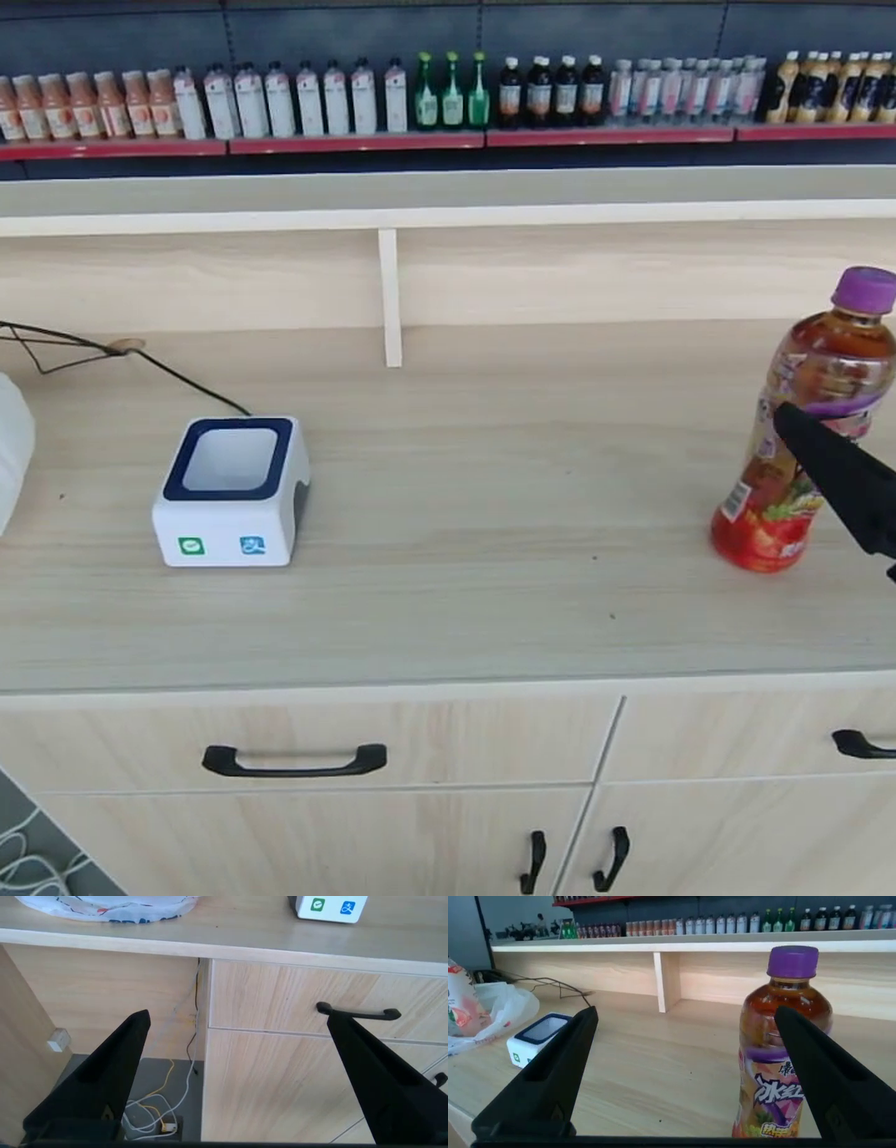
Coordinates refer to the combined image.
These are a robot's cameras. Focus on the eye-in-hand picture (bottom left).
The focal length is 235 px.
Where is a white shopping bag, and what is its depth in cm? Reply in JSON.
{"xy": [112, 906], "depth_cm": 29.4}
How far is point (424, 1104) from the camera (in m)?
0.076
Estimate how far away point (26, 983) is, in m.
0.930
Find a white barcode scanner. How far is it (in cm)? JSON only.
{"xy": [329, 907], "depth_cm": 34.7}
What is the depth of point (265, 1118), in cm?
65.7
